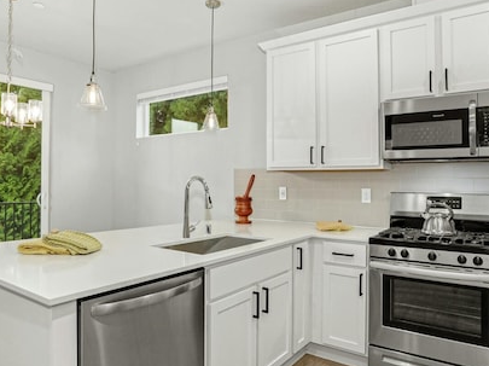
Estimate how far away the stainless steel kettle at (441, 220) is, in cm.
268.2
